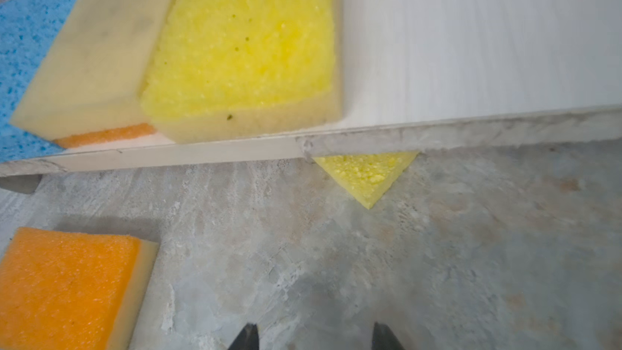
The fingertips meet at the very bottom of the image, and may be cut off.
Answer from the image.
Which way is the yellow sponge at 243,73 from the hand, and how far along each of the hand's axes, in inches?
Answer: I can touch the yellow sponge at 243,73 with my fingertips by moving 0.8 in to the left, 3.3 in up and 1.0 in forward.
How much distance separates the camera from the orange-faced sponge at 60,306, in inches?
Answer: From the viewpoint of this photo, the orange-faced sponge at 60,306 is 5.9 in away.
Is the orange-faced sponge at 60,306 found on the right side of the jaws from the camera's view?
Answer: No.
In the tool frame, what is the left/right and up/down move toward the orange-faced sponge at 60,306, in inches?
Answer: Aligning the claw with the orange-faced sponge at 60,306 in the end effector's frame takes 5.9 in to the left and 1.4 in down.
